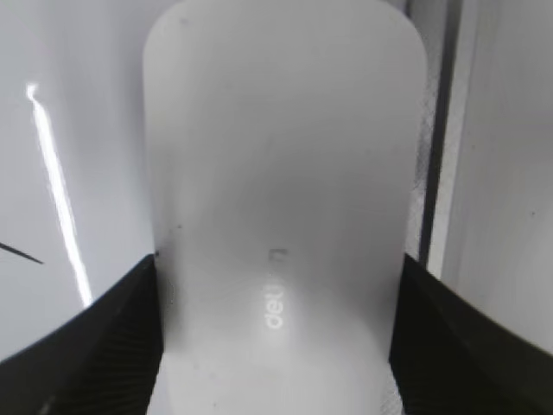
Range to the eraser at pixel 281,199? No need to be exact.
=> Approx. 9 centimeters.
Range to point 49,78? No need to be exact.
=> Approx. 13 centimeters.
Range to point 213,106? No need to be exact.
=> Approx. 9 centimeters.
Range to point 38,161? No need to be exact.
=> Approx. 14 centimeters.
Range to point 399,41? No need to be exact.
=> Approx. 8 centimeters.
Range to point 161,298? No need to be exact.
=> Approx. 11 centimeters.
